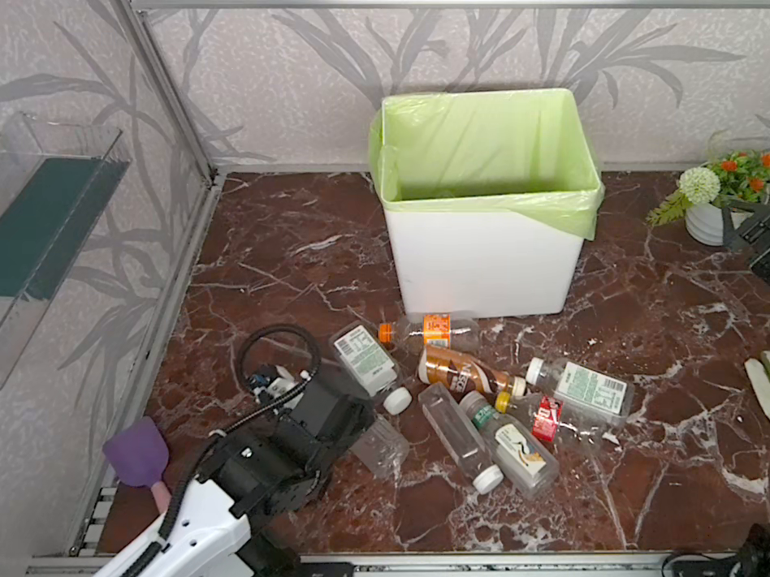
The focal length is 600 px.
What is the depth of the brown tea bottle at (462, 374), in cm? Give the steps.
Opposite edges: (420, 359), (504, 389)
Real size ≈ 13.5 cm
Apparent size = √((504 - 420)² + (389 - 359)²) = 89 px
Distance = focal length · real size / apparent size = 600 · 13.5 / 89 = 91.0 cm
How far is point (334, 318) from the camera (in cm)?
101.8
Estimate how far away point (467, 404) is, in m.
0.881
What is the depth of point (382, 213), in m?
0.789
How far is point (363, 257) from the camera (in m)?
1.103
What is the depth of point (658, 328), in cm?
100.7
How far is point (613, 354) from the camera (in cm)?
97.5
